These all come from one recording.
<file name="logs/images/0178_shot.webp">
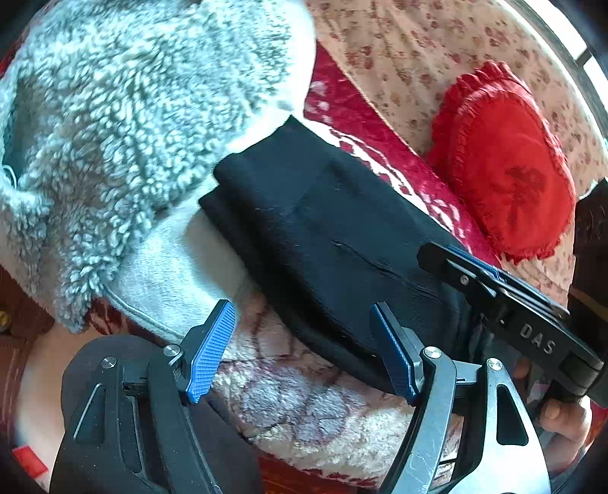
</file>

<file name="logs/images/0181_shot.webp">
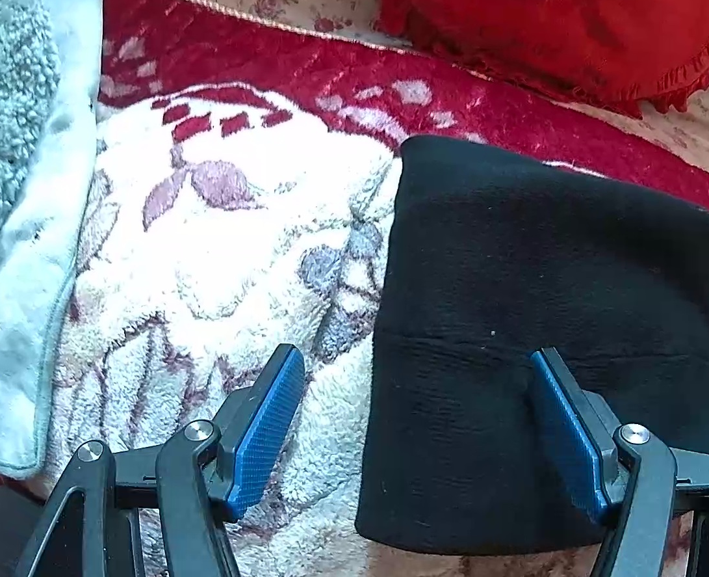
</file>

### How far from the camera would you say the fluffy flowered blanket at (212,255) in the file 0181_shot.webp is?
The distance between the camera and the fluffy flowered blanket at (212,255) in the file 0181_shot.webp comes out to 19.4 cm.

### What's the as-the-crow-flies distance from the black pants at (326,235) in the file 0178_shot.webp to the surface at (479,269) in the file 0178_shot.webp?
The 3D distance between the black pants at (326,235) in the file 0178_shot.webp and the surface at (479,269) in the file 0178_shot.webp comes to 10.0 cm.

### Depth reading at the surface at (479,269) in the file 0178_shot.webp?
The range from the camera to the surface at (479,269) in the file 0178_shot.webp is 10.7 cm.

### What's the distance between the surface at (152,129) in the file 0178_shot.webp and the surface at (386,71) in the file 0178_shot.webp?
From the surface at (152,129) in the file 0178_shot.webp to the surface at (386,71) in the file 0178_shot.webp it is 46.2 cm.

